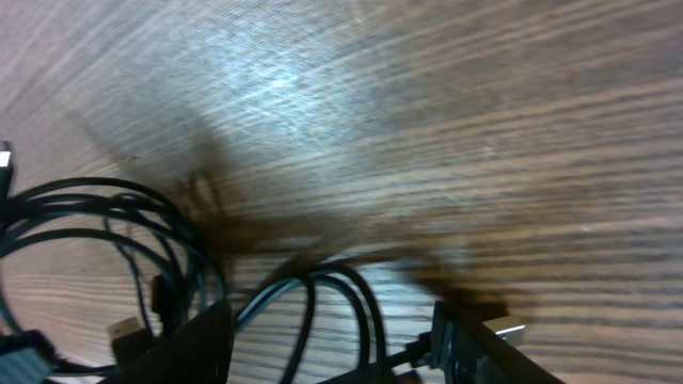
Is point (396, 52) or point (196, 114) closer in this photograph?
point (396, 52)

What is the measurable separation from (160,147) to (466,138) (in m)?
0.131

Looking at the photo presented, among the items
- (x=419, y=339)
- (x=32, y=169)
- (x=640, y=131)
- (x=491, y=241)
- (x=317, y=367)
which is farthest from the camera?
(x=32, y=169)

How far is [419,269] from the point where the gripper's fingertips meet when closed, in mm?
34

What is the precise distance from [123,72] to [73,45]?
0.036 metres

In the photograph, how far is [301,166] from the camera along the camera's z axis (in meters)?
0.121

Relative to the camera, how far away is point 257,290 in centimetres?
15.9

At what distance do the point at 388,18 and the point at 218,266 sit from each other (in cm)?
13.1

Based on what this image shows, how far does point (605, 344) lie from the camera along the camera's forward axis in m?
0.093

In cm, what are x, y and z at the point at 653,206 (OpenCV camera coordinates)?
(7.1, 0.3, 7.7)

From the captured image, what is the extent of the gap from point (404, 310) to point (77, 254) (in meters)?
0.243

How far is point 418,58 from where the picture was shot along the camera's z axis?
90 millimetres

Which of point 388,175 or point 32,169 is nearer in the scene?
point 388,175

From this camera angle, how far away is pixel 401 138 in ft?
0.329

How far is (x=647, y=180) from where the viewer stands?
0.076 metres

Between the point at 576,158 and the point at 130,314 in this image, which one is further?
the point at 130,314

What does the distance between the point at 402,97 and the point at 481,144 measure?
0.025 meters

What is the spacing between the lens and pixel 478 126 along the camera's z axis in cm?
8.9

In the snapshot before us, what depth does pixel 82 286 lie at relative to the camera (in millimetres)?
262

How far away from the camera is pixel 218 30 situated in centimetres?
11.8

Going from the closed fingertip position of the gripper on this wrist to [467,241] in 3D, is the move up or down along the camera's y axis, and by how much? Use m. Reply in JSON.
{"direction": "up", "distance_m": 0.020}

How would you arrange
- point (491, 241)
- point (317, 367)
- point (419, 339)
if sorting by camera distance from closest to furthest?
point (491, 241) → point (419, 339) → point (317, 367)

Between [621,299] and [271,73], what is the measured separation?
0.118m

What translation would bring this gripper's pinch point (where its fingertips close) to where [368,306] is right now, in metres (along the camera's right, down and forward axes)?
(0.012, 0.008, 0.035)

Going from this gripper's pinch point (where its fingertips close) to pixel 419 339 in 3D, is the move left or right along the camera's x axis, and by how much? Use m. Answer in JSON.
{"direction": "right", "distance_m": 0.029}

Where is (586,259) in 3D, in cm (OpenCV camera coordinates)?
(6.4, 1.8, 8.8)

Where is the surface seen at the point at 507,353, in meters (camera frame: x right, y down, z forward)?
(0.032, 0.031, 0.065)
